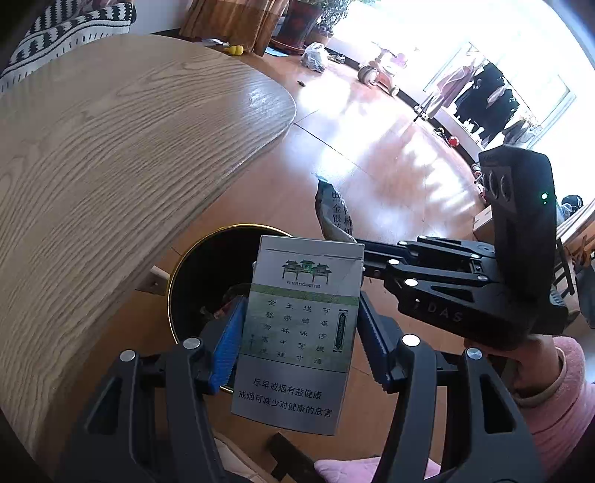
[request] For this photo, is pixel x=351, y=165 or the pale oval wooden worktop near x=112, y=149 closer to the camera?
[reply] The pale oval wooden worktop near x=112, y=149
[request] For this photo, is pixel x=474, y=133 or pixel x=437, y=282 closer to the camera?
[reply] Pixel x=437, y=282
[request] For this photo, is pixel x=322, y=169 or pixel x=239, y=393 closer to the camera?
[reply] Pixel x=239, y=393
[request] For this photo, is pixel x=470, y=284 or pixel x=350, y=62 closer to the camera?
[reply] Pixel x=470, y=284
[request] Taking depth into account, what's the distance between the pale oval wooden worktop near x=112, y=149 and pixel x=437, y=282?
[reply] Approximately 214 millimetres
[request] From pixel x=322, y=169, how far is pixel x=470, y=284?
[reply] Approximately 883 millimetres
